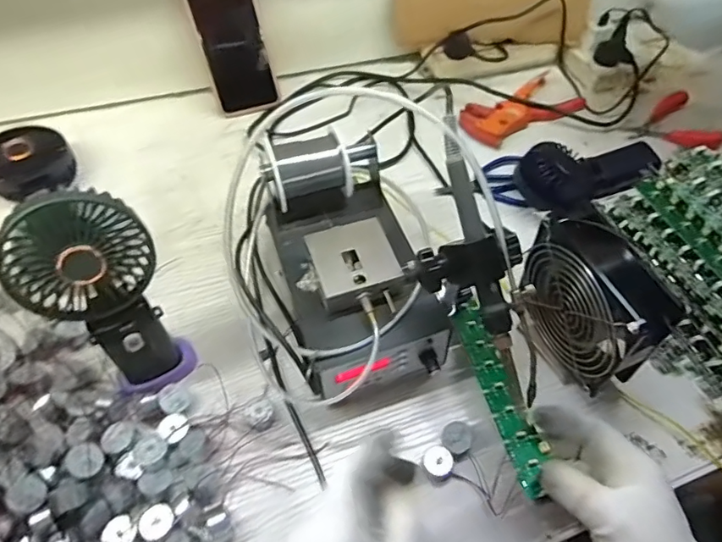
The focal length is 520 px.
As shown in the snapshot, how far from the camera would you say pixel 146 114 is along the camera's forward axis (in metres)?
0.636

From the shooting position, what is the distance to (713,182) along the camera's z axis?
46.9cm

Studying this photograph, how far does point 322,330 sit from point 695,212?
14.55 inches

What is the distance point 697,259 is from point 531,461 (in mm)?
256

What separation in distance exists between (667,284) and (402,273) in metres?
0.265

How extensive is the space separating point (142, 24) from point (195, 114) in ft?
0.346

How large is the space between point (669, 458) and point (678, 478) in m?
0.016

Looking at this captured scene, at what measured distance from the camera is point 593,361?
390 mm

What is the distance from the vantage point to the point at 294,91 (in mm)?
691

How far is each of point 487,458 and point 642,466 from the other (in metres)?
0.113

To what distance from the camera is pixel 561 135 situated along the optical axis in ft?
2.053

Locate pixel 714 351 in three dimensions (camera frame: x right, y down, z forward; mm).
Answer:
(313, 71, 435)

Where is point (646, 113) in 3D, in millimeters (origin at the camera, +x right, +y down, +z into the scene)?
(398, -220, 694)

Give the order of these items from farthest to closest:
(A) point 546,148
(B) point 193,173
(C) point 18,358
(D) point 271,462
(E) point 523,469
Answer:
(B) point 193,173 → (A) point 546,148 → (C) point 18,358 → (D) point 271,462 → (E) point 523,469

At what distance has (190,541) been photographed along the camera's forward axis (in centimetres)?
36.8

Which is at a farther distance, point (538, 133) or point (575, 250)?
point (538, 133)

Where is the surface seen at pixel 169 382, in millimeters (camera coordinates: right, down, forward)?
(-154, 90, 434)

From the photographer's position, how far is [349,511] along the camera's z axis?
0.274 metres

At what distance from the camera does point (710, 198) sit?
466 mm

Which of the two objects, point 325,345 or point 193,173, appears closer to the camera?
point 325,345

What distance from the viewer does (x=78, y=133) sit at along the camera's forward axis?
0.617m

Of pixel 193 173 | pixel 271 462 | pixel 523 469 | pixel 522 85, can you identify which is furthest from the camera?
pixel 522 85

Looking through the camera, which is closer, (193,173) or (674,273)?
(674,273)
